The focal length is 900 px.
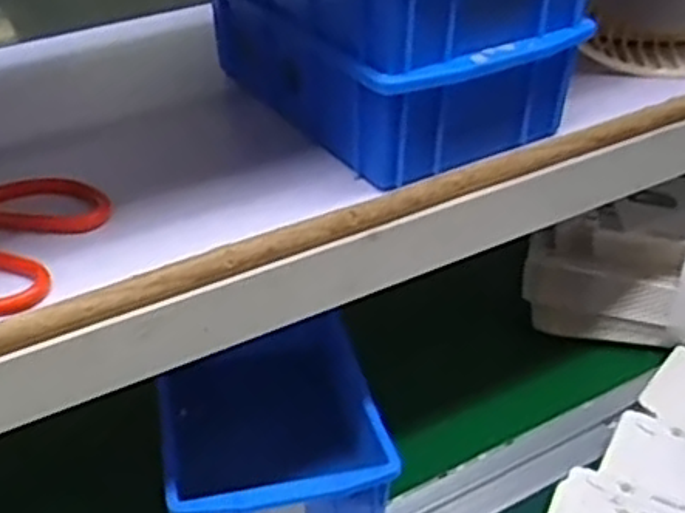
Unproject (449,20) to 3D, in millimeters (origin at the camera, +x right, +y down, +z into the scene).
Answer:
(47, -107, 405)

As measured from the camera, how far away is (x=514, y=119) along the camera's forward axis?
0.467 m

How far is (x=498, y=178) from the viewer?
482 mm

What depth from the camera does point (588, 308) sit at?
2.245ft

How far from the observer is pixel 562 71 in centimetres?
46.7

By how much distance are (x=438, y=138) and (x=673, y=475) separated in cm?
27.8

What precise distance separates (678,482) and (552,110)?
247 millimetres

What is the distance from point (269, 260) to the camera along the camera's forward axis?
414 millimetres

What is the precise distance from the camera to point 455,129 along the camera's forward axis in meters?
0.443

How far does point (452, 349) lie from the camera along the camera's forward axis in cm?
69.2

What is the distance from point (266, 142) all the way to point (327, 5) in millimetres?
93

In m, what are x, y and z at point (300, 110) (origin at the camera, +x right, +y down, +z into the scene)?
(-0.024, -0.080, 0.483)

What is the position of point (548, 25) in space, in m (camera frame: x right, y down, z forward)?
(0.100, -0.114, 0.445)

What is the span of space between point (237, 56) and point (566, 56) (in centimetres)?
19.1

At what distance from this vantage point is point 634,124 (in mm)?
520

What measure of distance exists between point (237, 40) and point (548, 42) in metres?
0.183

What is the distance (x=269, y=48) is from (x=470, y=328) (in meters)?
0.301

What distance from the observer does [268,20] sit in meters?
0.482
